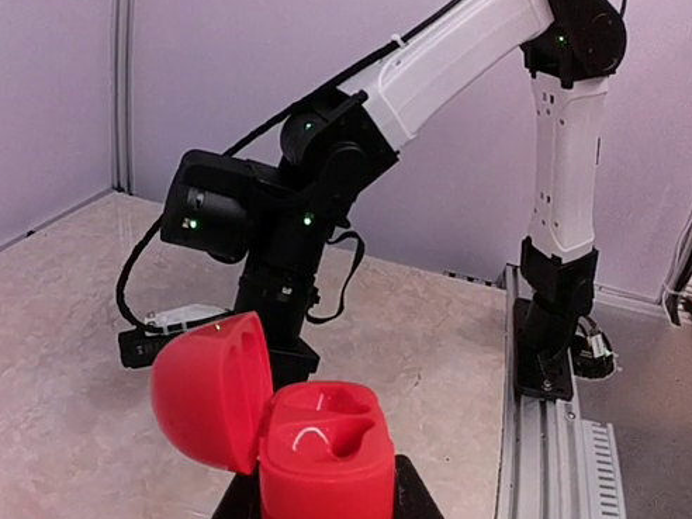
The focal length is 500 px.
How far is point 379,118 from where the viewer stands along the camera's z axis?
1.123ft

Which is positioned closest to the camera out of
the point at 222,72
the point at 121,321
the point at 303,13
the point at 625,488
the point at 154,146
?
the point at 625,488

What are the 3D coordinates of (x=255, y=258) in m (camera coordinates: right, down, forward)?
(-0.068, -0.001, 0.371)

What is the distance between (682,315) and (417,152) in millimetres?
526

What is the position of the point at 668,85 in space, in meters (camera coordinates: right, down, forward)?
(0.480, -0.247, 0.594)

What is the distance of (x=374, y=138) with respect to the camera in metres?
0.348

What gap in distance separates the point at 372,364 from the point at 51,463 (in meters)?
0.339

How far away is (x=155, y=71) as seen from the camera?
2.651ft

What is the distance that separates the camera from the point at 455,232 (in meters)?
0.795

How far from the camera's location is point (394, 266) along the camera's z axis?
739mm

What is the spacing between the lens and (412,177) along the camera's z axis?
2.540 feet

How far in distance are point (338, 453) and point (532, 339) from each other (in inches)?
21.53

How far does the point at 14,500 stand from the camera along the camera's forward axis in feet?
0.993

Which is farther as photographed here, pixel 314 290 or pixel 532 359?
pixel 532 359

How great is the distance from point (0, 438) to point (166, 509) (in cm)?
17.2

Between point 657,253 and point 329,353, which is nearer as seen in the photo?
point 329,353

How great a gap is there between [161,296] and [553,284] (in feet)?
1.517

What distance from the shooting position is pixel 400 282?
70.4cm

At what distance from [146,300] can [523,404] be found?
1.494ft

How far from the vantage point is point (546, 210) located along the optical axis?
19.00 inches

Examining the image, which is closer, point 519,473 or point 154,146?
point 519,473

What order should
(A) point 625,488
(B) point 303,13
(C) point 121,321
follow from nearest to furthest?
(A) point 625,488 < (C) point 121,321 < (B) point 303,13

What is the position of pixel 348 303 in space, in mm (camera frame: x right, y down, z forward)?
(3, 56, 638)
